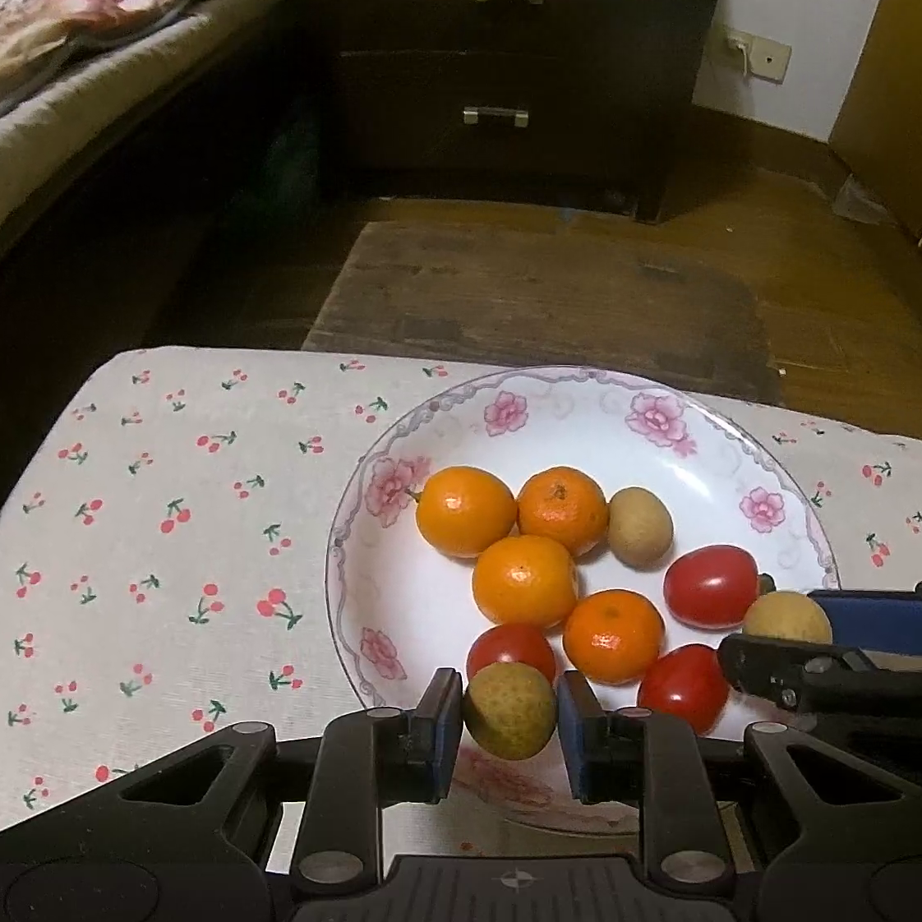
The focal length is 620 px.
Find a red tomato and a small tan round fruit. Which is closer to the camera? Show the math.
Red tomato: pixel (712, 584), depth ≈ 21.0 cm
Small tan round fruit: pixel (510, 699), depth ≈ 14.6 cm
Comparison: 14.6 < 21.0
Closer: small tan round fruit
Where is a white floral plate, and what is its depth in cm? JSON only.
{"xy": [405, 618], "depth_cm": 21.1}
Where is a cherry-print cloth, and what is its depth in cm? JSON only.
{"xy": [140, 603], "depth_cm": 21.2}
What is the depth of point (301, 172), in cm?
71.7
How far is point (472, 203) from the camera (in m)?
0.863
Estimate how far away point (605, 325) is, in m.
0.341
